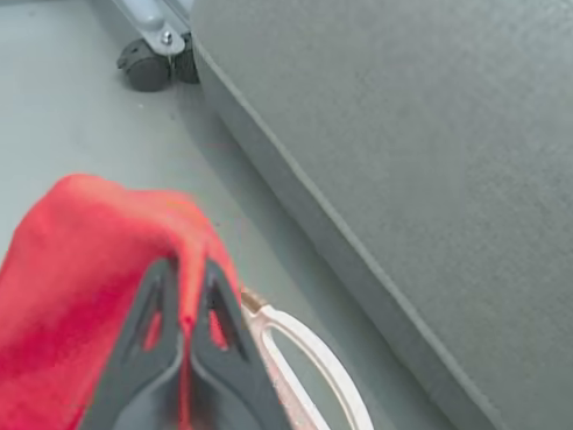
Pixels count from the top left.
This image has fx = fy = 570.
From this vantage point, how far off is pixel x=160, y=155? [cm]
62.2 centimetres or so.
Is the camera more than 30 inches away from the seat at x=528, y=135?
no
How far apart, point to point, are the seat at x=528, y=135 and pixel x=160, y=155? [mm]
About 378 millimetres, straight-line.
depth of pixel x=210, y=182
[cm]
Looks like 62.5 centimetres.
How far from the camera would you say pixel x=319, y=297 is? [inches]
22.9 inches or so.
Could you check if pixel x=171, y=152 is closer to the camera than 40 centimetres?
no
